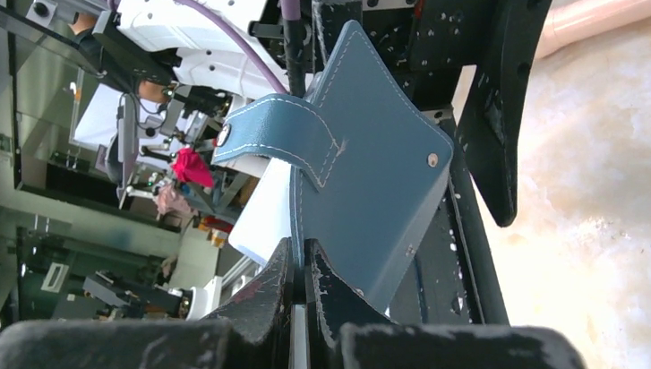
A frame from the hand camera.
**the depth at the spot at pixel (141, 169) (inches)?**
Maybe 141.7in.

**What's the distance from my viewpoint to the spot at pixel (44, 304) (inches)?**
182.7in or so.

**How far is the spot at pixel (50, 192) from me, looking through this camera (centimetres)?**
That's 465.1cm.

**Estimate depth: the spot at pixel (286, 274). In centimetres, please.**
10.5cm, roughly.

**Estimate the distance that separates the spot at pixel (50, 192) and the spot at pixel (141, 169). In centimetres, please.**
199.4cm

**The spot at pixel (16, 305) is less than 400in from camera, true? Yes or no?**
Yes.

